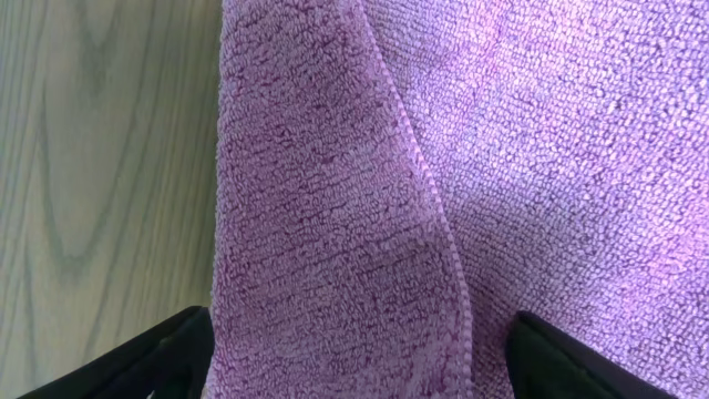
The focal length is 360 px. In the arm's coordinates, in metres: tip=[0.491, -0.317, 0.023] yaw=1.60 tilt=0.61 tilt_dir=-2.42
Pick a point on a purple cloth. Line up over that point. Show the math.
Purple cloth: at (552, 89)
Spot straight below the gripper: (369, 314)
Gap right in the picture ≈ 0.048 m
Gap up in the picture ≈ 0.063 m
Picture right, in the arm's axes = (cos(yaw), sin(yaw)) = (cos(1.60), sin(1.60)) = (-0.029, 1.000)
Picture up, in the arm's axes = (-sin(yaw), cos(yaw)) = (-1.000, -0.029)
Move = gap right × picture right + gap up × picture up = 0.048 × (-0.029, 1.000) + 0.063 × (-1.000, -0.029) = (-0.064, 0.046) m
New position = tip + move = (0.491, -0.317) + (-0.064, 0.046) = (0.427, -0.271) m
Distance to move = √((-0.064)² + 0.046²) = 0.079 m
Lined up before moving (within 0.02 m)? 0.079 ≥ 0.02, so no
